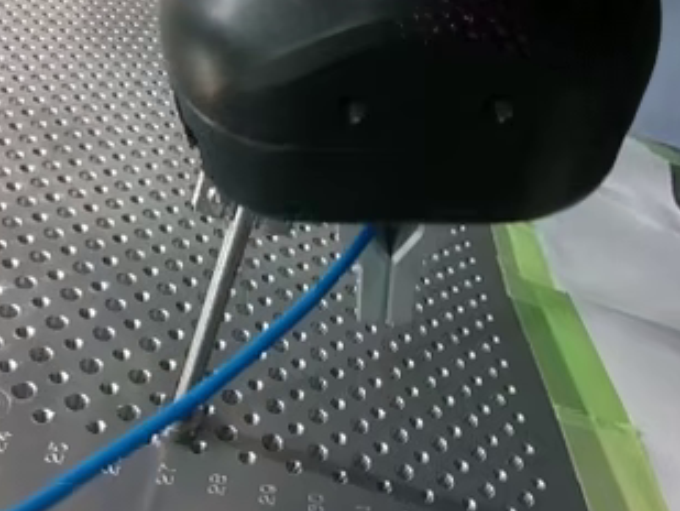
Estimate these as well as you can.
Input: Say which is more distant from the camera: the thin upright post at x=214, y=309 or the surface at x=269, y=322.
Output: the surface at x=269, y=322
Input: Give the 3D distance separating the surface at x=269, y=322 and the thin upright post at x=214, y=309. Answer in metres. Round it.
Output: about 0.11 metres
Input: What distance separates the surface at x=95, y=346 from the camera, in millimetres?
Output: about 288 millimetres
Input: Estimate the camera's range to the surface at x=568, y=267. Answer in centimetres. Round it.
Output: about 51 centimetres
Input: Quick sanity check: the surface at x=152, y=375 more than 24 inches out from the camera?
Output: no
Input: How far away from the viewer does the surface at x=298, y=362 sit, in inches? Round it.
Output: about 13 inches
